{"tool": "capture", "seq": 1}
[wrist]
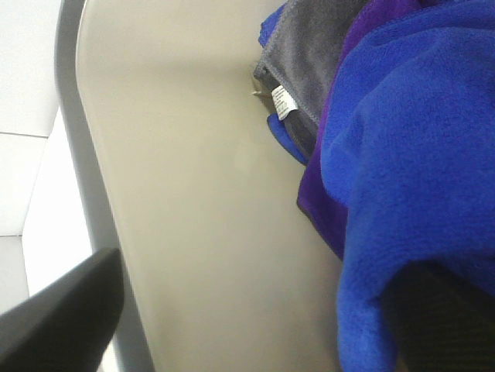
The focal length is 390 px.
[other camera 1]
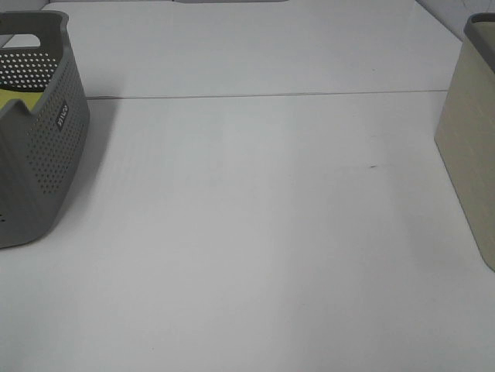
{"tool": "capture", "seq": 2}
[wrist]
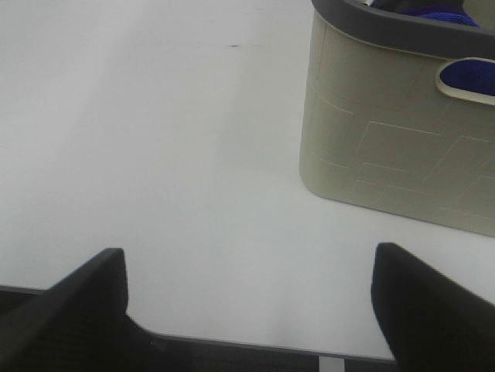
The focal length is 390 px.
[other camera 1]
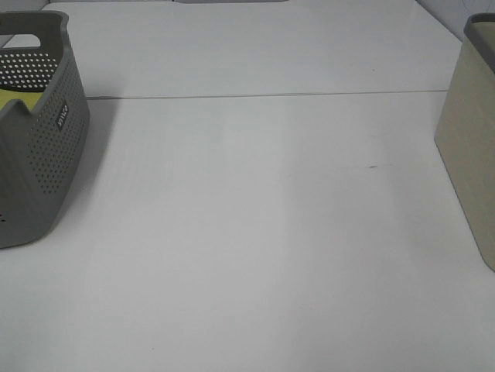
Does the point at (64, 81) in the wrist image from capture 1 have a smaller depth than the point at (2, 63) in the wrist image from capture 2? Yep.
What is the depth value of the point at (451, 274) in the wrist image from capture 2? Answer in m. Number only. 0.336
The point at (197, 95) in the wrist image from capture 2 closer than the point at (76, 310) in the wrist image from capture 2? Nope.
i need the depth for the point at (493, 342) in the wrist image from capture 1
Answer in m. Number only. 0.070
